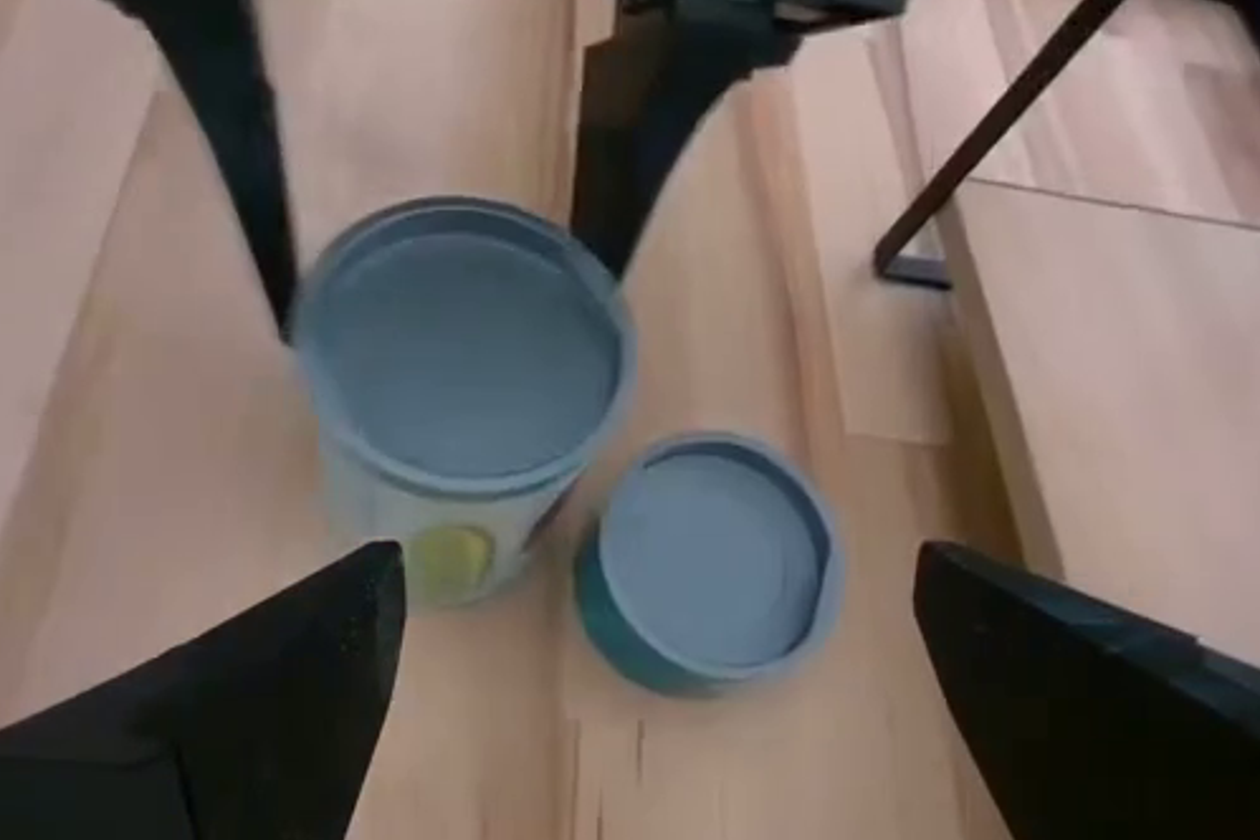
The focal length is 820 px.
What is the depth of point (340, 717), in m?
0.084
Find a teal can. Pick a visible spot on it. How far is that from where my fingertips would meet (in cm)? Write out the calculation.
Where the fingertips would meet: pixel (675, 569), depth ≈ 10.9 cm
Teal can: pixel (709, 552), depth ≈ 21.0 cm
Ahead = object depth - fingertip depth = 21.0 - 10.9 = 10.1 cm
Right of the fingertips ≈ 1.9 cm
Down from the fingertips ≈ 1.3 cm
Total distance = √(ahead² + right² + down²) = √(10.1² + 1.9² + 1.3²) = 10.4 cm
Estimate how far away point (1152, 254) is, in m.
0.274
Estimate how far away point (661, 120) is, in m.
0.170
